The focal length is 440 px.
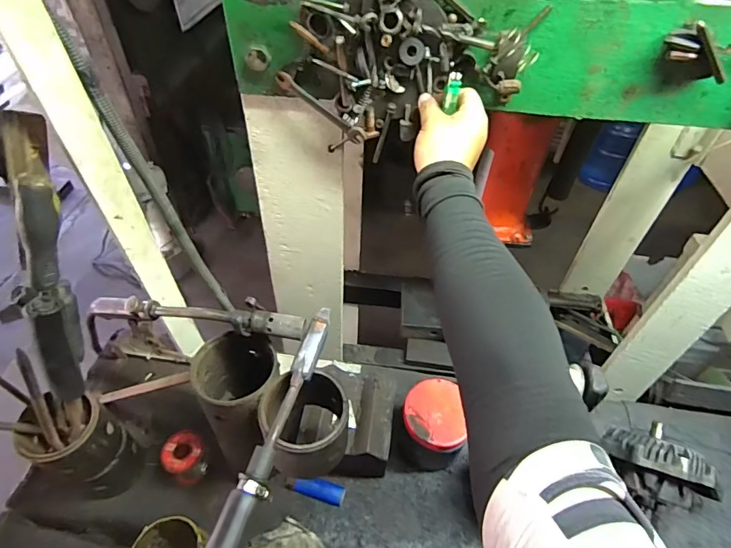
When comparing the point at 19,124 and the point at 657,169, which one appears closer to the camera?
the point at 19,124

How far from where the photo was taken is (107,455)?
1.720ft

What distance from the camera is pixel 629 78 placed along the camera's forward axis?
0.473m

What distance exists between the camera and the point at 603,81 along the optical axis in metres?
0.478

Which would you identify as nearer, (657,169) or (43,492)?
(43,492)

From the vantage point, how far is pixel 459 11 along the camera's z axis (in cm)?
43.6

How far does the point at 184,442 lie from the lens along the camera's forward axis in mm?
590

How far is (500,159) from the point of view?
0.694 metres

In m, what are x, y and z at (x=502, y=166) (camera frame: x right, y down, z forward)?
(0.216, -0.170, 0.698)

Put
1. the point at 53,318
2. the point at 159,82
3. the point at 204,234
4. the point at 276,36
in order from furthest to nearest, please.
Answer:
1. the point at 204,234
2. the point at 159,82
3. the point at 276,36
4. the point at 53,318

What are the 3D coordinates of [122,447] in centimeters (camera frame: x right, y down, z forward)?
(-30.2, 21.6, 55.2)

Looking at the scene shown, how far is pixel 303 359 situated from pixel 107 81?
166.9 centimetres

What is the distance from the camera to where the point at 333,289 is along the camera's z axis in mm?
792

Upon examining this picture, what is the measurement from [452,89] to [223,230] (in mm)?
2045

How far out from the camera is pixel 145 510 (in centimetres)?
59.4

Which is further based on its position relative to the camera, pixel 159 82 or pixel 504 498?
pixel 159 82

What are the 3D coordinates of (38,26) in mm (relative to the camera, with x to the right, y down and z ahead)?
(-248, -188, 336)

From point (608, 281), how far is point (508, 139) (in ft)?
2.073

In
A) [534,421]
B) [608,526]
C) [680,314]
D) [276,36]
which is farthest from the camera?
[680,314]

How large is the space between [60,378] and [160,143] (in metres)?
1.722

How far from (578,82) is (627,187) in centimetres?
53.4

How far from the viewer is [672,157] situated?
848 millimetres

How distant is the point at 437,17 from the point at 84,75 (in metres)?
0.326
